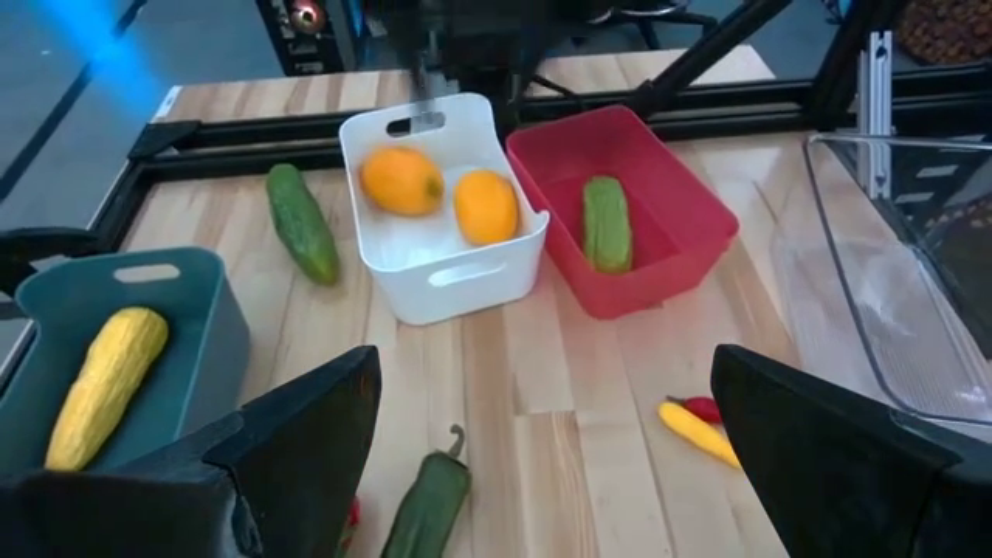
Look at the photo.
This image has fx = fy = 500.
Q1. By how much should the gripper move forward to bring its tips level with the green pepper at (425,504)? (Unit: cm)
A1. Roughly 13.8 centimeters.

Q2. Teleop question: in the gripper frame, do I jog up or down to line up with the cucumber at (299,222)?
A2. For pointing at the cucumber at (299,222), the required vertical shift in the gripper frame is down.

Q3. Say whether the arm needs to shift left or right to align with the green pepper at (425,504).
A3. It's left for the green pepper at (425,504).

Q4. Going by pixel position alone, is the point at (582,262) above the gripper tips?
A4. Yes.

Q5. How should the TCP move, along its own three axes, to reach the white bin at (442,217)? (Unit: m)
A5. Move the gripper 0.067 meters to the left, 0.048 meters down and 0.373 meters forward.

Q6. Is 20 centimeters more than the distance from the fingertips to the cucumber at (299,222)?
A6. No

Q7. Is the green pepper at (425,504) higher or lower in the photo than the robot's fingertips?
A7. The green pepper at (425,504) is lower in the photo.

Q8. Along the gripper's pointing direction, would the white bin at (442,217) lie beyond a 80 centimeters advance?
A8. No

